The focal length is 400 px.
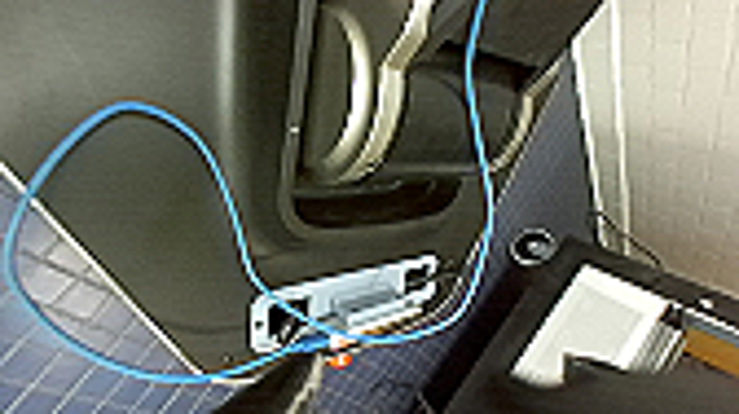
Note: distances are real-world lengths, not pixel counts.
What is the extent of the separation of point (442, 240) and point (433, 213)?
0.07 meters

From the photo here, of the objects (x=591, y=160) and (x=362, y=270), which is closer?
(x=362, y=270)

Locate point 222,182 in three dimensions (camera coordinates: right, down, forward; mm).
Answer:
(-95, -24, 263)

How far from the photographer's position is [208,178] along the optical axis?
0.853 ft

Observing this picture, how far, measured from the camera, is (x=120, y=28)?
210 mm

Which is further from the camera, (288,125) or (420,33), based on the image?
(288,125)

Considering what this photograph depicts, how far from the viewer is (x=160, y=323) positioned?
0.856 ft

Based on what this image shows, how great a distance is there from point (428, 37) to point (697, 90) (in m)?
1.19

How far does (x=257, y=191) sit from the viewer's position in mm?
276

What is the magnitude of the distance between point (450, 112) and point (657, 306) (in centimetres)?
104.3

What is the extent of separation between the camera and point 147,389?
0.63 m

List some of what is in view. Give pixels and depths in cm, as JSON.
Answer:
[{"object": "pale grey-white panel", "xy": [600, 323], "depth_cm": 102.4}, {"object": "white connector plate", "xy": [354, 301], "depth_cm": 36.0}, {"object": "black plate", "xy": [508, 358], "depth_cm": 107.1}]

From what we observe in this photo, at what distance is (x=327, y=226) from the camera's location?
0.31m

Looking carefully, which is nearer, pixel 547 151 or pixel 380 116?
pixel 380 116

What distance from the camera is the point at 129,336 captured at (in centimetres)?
58.7

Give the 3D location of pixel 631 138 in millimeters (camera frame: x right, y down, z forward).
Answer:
(876, -261, 1286)

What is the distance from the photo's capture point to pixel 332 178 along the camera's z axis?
10.11 inches

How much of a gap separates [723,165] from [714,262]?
575 mm
